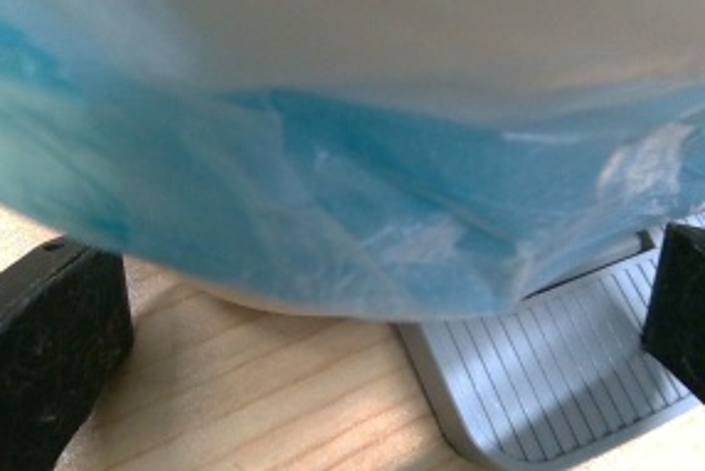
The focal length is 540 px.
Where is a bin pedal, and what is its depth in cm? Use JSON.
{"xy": [558, 373], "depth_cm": 8.6}
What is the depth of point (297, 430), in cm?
9.4
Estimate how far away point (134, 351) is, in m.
0.10
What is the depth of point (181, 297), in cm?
10.4
